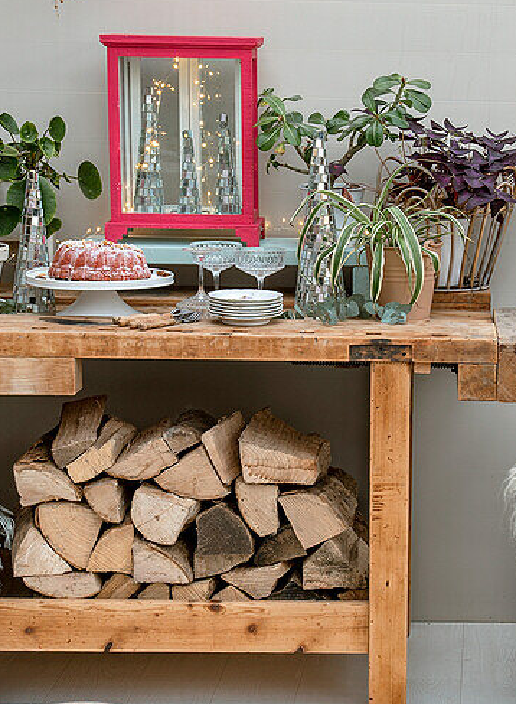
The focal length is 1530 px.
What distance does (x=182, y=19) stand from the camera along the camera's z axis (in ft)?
10.8

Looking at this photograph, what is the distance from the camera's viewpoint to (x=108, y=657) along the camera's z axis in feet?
10.5

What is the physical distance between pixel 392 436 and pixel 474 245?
659 millimetres

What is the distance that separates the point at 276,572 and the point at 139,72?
1057 millimetres

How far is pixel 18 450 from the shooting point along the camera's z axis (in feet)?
11.2

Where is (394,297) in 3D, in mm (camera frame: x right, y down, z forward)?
(254, -100, 2889)

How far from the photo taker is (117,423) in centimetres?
293

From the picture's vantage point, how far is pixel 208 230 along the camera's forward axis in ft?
10.5

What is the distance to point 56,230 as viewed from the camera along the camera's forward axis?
3133mm

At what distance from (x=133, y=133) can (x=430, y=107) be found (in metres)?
0.60

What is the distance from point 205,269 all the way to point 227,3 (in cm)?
63

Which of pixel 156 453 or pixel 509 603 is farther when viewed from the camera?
pixel 509 603

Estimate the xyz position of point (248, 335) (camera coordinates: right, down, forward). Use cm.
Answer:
(-2, -3, 267)

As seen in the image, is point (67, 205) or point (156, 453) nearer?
point (156, 453)

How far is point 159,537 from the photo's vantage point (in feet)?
9.06

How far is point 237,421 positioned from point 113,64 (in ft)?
2.54

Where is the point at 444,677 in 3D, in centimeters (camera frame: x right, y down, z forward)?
(38, 65, 306)

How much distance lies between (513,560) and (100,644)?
42.7 inches

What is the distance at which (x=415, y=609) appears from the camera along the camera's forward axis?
3410mm

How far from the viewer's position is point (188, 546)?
2844 millimetres
